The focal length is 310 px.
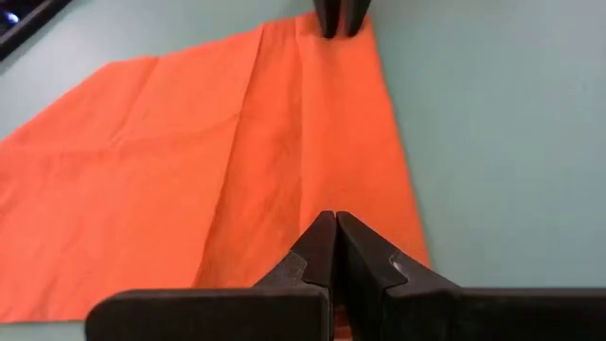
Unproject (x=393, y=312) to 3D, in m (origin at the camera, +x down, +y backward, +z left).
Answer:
(0.024, -0.054, -0.015)

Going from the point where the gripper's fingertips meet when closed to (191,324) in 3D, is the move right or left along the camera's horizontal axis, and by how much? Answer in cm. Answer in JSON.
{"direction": "left", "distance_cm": 2.4}

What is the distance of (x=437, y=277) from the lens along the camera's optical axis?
0.063 m

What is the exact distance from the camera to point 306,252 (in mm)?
74

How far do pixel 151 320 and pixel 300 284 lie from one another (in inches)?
1.14

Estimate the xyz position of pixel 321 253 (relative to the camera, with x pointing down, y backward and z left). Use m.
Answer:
(0.019, -0.073, -0.004)

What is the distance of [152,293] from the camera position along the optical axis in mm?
36

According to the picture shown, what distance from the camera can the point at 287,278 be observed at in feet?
0.202

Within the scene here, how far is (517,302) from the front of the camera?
3.5cm

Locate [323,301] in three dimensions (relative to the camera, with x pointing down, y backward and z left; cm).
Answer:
(1.5, -3.6, -0.2)

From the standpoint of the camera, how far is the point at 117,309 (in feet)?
0.118

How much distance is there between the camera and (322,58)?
0.221 meters

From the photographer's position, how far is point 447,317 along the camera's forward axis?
0.037 metres

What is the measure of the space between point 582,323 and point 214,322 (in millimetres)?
44

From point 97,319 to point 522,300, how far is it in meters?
0.050

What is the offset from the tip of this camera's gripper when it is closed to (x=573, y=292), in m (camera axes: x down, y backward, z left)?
(-0.005, 0.074, -0.021)

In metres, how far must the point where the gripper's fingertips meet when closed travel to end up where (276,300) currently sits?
0.076

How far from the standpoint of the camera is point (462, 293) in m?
0.036

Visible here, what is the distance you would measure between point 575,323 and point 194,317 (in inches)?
1.79
